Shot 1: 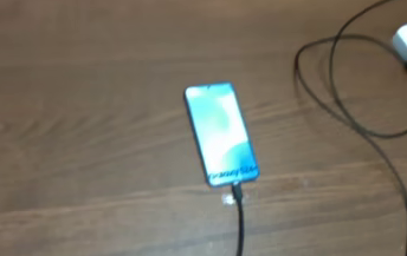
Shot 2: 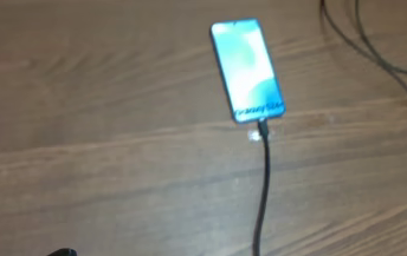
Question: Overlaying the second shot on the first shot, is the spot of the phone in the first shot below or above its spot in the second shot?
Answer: below

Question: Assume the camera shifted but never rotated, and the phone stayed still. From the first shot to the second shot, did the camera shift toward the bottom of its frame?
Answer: yes

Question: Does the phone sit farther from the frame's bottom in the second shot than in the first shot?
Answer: yes

